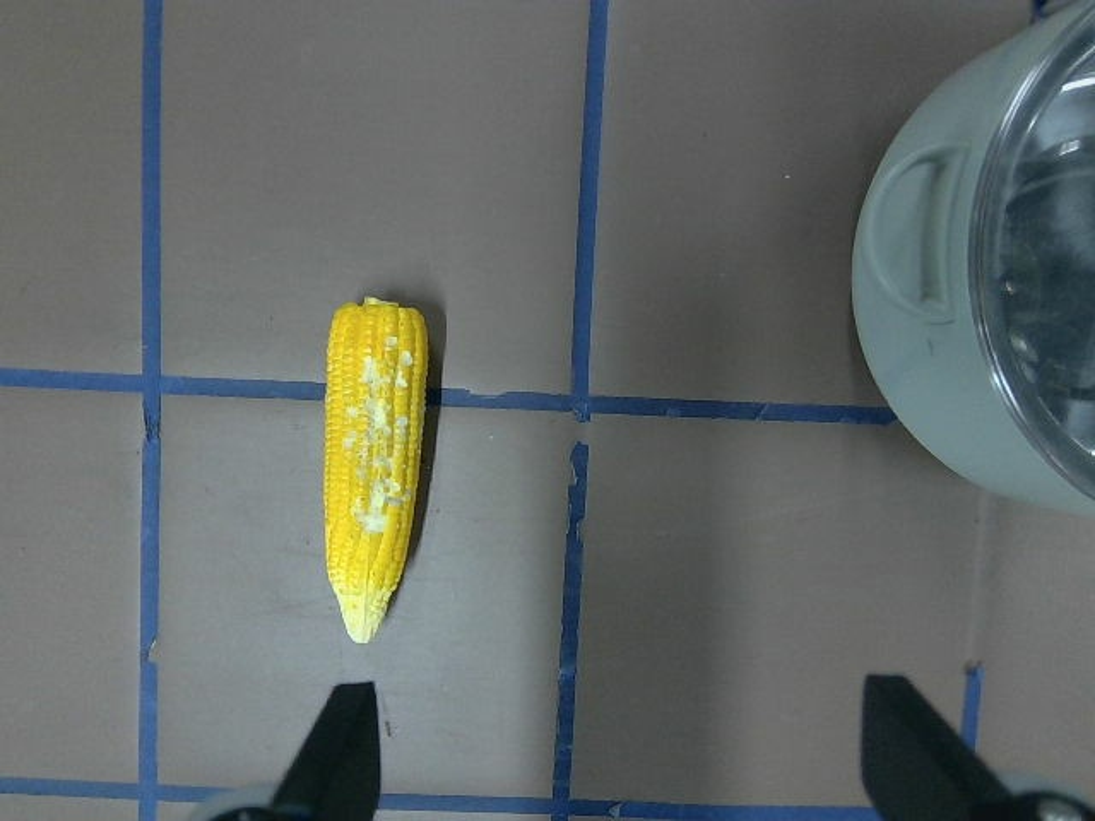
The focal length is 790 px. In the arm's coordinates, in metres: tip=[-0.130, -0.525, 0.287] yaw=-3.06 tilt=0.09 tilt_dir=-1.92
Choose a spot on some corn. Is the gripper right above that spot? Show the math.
Corn: pixel (378, 488)
Spot straight below the gripper: (560, 497)
Gap right in the picture ≈ -0.093 m
Gap up in the picture ≈ 0.014 m
Picture right, in the arm's axes = (cos(yaw), sin(yaw)) = (cos(-3.06), sin(-3.06)) = (-0.997, -0.082)
Picture up, in the arm's axes = (-sin(yaw), cos(yaw)) = (0.082, -0.997)
Move = gap right × picture right + gap up × picture up = -0.093 × (-0.997, -0.082) + 0.014 × (0.082, -0.997) = (0.094, -0.006) m
Target = tip + move = (-0.130, -0.525) + (0.094, -0.006) = (-0.036, -0.531) m
Length of the move = √(0.094² + (-0.006)²) = 0.094 m
Lined up (within 0.02 m)? 0.094 ≥ 0.02, so no
